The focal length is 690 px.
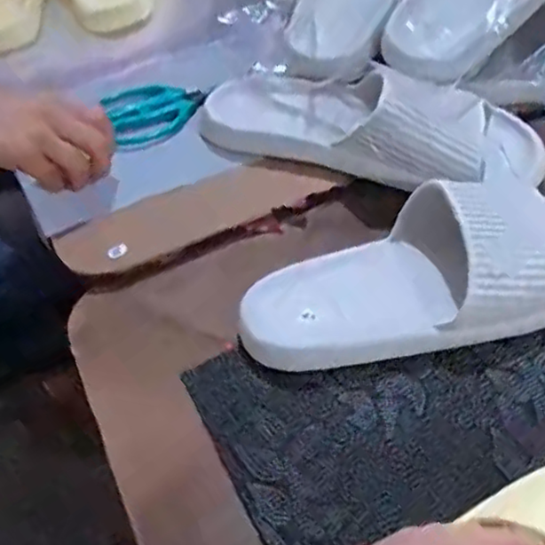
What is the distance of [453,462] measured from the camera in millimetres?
405

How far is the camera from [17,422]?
880 millimetres

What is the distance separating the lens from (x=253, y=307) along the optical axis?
47.1 cm

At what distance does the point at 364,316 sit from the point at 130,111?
1.029 ft

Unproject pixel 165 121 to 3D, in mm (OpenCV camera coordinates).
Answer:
(-99, -140, 649)

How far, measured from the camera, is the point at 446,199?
463mm

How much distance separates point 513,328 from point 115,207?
325 millimetres

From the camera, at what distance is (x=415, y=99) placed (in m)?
0.536

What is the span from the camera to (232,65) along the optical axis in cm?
74.1

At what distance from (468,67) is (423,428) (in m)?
0.331

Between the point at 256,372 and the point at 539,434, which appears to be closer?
the point at 539,434

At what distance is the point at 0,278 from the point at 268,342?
1.562ft

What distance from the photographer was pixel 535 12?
604mm

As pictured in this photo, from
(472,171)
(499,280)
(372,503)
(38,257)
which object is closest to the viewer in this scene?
(372,503)

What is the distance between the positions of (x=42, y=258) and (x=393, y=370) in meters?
0.517

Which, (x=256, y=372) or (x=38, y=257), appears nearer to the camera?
(x=256, y=372)

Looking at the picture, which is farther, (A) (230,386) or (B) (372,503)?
(A) (230,386)

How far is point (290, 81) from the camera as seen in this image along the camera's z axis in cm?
63.8

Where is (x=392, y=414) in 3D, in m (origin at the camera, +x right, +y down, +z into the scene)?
(0.075, 0.089, 0.426)

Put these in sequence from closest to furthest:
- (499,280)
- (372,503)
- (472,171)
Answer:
(372,503), (499,280), (472,171)

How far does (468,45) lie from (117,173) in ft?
1.039

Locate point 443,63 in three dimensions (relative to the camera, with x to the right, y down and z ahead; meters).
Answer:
(0.147, -0.179, 0.593)

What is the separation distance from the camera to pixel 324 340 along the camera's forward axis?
0.456 m
